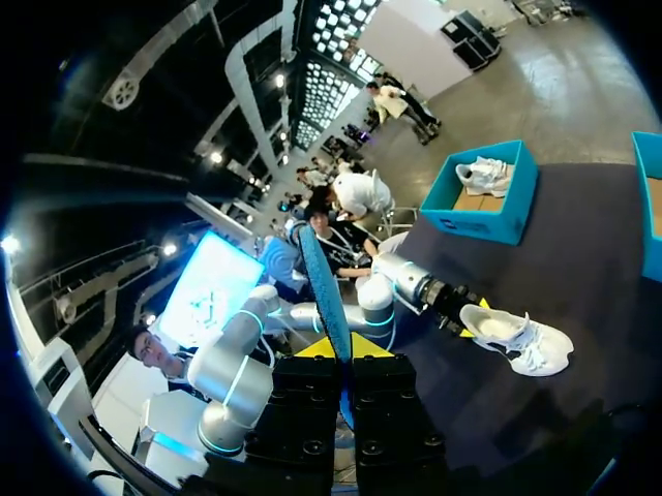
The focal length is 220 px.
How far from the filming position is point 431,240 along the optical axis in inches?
33.18

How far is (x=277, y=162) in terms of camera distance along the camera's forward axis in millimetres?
6807

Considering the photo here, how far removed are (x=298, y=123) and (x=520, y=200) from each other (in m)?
7.610

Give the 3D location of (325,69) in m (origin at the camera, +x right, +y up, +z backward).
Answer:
(-0.662, 5.966, -5.140)

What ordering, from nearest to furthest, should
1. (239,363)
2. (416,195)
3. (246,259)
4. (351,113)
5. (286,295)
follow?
(239,363), (246,259), (416,195), (286,295), (351,113)

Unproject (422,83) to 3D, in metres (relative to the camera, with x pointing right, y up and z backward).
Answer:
(2.056, 4.588, -4.230)

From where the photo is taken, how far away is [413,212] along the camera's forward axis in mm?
2647

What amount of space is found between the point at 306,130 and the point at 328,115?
0.942 meters

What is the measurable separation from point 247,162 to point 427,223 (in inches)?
293.76

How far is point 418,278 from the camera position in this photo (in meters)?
0.561

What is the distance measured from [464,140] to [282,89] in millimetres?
6027

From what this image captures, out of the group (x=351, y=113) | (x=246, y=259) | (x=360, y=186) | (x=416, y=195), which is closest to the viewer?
(x=246, y=259)

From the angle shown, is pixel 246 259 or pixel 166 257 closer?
pixel 246 259

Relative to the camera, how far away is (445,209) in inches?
31.50

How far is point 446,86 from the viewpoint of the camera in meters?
3.867

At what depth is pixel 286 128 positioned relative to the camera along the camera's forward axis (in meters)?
6.565

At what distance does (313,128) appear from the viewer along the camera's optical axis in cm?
667.6

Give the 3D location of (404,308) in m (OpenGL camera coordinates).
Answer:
(0.220, -0.202, -0.774)

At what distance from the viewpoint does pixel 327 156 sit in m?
6.739

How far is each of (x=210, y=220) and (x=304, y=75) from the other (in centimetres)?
575.0

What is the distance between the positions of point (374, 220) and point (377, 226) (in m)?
0.139

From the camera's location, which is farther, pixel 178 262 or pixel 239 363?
pixel 178 262

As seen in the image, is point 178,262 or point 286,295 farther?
point 178,262
